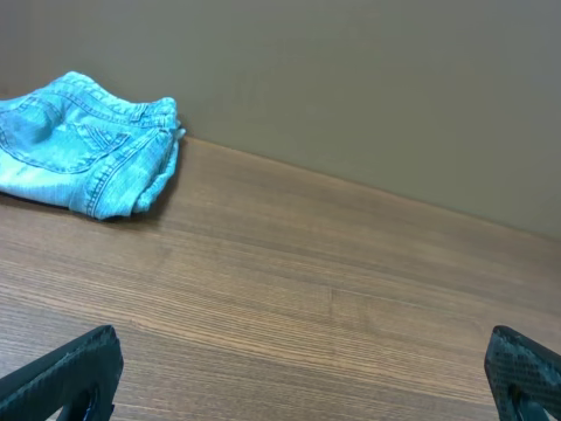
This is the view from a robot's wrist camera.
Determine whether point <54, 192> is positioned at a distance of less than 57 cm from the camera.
yes

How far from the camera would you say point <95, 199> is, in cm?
about 37.0 cm

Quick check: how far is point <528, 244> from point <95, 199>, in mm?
about 638 mm

